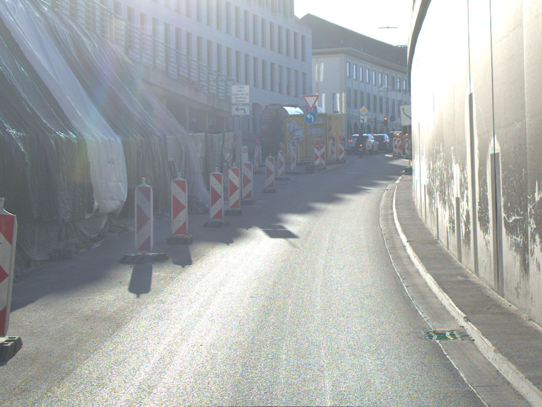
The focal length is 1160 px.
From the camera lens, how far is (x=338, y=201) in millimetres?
34185

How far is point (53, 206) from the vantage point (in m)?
17.4

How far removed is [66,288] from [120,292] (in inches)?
32.9

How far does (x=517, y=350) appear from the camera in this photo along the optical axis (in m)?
9.50

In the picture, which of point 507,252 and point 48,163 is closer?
point 507,252

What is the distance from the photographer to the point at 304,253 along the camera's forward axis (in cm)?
1984

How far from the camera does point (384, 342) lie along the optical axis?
1050 centimetres

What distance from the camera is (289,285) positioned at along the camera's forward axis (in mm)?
15211

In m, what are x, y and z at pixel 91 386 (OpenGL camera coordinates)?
(-1.35, -1.37, -8.76)

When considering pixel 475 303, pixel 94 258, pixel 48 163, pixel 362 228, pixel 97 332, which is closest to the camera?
pixel 97 332

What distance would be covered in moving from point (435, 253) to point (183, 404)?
11.4 metres

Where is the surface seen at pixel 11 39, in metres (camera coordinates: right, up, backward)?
(-4.44, 2.77, -19.87)

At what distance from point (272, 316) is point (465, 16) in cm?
625

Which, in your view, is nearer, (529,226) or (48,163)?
(529,226)

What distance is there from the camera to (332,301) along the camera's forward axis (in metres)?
13.6

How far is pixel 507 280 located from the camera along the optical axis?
12928 millimetres

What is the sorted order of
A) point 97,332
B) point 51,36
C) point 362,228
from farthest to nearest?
point 362,228, point 51,36, point 97,332

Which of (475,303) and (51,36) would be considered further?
(51,36)

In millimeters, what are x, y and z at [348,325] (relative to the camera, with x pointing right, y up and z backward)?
(783, -1215, -11662)

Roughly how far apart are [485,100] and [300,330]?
14.8 ft

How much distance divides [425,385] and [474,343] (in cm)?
202

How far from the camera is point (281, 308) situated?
13.0 metres

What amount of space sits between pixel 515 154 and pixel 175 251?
29.9 ft
